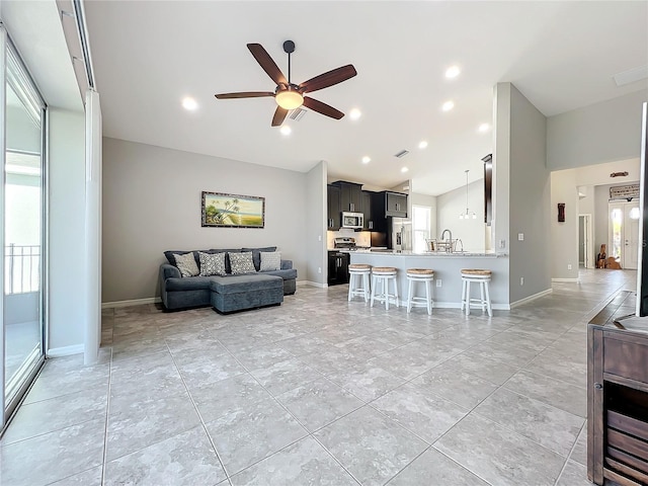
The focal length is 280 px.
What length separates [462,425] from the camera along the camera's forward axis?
161 cm

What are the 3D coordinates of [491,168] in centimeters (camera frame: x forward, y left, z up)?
(480, -293, 130)

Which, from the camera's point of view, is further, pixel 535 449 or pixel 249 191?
pixel 249 191

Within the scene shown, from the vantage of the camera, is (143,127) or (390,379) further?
(143,127)

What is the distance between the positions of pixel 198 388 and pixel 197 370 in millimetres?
336

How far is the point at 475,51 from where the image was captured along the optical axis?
3.60 metres

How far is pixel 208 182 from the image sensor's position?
5.76 metres

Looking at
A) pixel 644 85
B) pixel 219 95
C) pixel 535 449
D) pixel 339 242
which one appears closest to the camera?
pixel 535 449

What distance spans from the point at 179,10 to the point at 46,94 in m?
1.50

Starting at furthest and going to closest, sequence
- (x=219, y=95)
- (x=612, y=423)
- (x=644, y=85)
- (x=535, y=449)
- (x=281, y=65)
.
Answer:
(x=644, y=85)
(x=281, y=65)
(x=219, y=95)
(x=535, y=449)
(x=612, y=423)

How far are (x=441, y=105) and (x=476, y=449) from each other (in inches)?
195

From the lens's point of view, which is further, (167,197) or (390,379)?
(167,197)

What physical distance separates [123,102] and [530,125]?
6.72m

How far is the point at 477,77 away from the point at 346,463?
5.04 metres

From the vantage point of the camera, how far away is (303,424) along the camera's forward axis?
163 centimetres

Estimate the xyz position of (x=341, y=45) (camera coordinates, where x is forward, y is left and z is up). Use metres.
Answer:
(3.34, -0.21, 2.40)

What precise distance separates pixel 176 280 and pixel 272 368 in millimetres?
2816

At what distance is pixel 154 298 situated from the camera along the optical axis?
5109 mm

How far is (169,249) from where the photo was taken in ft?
17.4

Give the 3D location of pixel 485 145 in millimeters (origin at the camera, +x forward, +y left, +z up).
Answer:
(6668, -3914, 2368)

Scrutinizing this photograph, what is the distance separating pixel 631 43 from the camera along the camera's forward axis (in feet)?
11.8

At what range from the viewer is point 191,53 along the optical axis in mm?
3293

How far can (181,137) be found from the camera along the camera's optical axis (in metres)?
5.04
